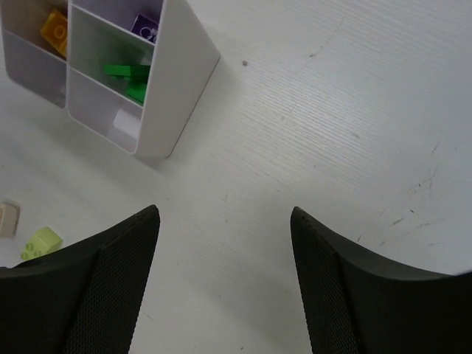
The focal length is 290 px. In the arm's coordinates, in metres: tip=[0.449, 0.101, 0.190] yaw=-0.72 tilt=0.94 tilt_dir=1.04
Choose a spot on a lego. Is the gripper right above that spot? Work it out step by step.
Lego: pixel (45, 243)
Going straight down, the gripper lands at: (269, 201)
Gap right in the image ≈ -0.294 m
Gap up in the image ≈ -0.059 m
Image right, in the arm's axes = (cos(yaw), sin(yaw)) = (cos(-0.72), sin(-0.72)) = (0.752, -0.659)
Image up, in the arm's axes = (-sin(yaw), cos(yaw)) = (0.659, 0.752)
Move = gap right × image right + gap up × image up = -0.294 × (0.752, -0.659) + (-0.059) × (0.659, 0.752) = (-0.260, 0.149) m
New position = tip + move = (0.449, 0.101) + (-0.260, 0.149) = (0.189, 0.250) m
Distance to move = √((-0.260)² + 0.149²) = 0.300 m
Lined up (within 0.02 m)? 0.300 ≥ 0.02, so no
